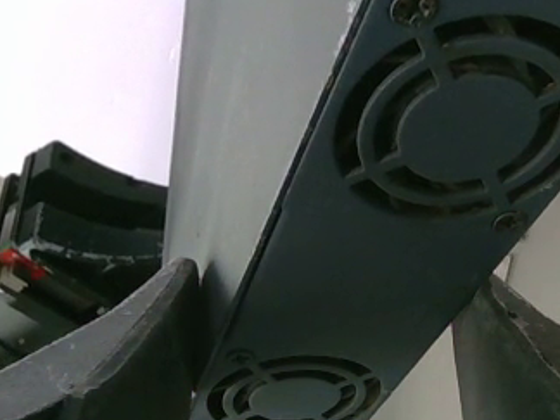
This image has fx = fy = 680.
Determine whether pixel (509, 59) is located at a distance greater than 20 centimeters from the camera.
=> no
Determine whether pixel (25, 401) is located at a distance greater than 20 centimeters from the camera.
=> no
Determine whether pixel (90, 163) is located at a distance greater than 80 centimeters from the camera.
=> no
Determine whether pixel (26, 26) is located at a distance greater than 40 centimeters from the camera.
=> yes
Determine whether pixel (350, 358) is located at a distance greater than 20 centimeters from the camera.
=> no
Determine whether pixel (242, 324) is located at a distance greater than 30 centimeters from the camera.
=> no
